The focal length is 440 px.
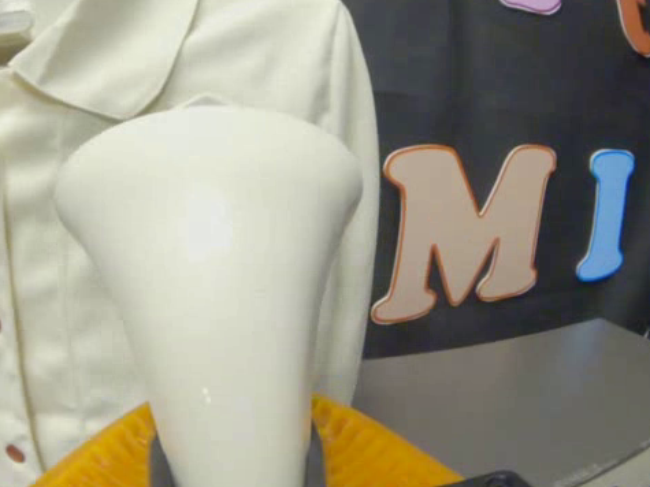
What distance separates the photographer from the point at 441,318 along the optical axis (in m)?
0.667

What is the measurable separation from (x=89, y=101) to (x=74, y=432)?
7.82 inches

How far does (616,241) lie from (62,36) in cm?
91.5

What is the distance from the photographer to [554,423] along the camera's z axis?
0.338m

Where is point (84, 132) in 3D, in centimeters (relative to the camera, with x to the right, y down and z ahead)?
(-11.1, -5.9, 17.7)

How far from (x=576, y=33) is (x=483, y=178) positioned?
0.373m

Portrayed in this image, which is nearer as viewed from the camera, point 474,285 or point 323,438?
point 323,438

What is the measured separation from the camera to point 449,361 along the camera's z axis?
48.4 centimetres

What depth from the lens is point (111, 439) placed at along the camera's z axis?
9.9 centimetres

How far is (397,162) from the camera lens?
57.9cm

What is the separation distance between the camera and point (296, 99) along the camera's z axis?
21.2 centimetres

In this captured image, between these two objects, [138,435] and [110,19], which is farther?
[110,19]

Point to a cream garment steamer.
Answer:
(219,285)

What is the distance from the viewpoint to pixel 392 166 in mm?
579

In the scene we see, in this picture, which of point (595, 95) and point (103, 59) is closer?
point (103, 59)

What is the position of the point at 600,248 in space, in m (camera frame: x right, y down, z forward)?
(0.531, 0.027, 0.719)

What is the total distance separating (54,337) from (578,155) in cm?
77.2

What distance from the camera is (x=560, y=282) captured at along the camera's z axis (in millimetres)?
714
